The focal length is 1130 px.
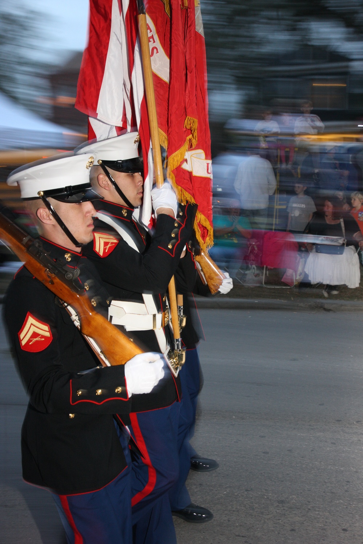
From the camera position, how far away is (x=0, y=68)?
17.9 metres

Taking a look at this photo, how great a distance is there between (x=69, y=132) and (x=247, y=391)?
28.7ft

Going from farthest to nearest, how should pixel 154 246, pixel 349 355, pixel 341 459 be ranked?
pixel 349 355 > pixel 341 459 > pixel 154 246

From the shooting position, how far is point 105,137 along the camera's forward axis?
5516 mm

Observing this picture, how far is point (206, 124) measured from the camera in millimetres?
5961

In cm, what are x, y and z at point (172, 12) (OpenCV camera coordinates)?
(-4, -121, 526)

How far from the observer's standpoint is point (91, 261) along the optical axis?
444 cm

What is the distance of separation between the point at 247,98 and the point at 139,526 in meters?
12.6

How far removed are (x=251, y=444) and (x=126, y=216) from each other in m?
3.02

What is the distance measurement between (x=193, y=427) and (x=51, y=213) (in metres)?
2.92

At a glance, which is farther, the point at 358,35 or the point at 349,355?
the point at 358,35

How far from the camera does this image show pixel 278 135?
16.2 meters

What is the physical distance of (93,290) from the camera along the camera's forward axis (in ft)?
11.9

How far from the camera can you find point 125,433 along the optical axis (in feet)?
14.3

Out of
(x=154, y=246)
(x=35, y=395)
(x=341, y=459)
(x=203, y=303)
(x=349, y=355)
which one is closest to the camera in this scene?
(x=35, y=395)

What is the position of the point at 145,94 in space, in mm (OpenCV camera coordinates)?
(-159, -794, 5027)

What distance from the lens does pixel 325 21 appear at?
16.4 m

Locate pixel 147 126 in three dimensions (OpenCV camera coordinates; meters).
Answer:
(-0.15, -0.66, 5.13)

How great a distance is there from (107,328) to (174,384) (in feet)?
4.35

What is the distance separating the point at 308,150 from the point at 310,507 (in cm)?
1061

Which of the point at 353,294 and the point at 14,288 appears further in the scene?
the point at 353,294

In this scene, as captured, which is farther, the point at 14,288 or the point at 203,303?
the point at 203,303

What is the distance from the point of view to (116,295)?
4539 mm
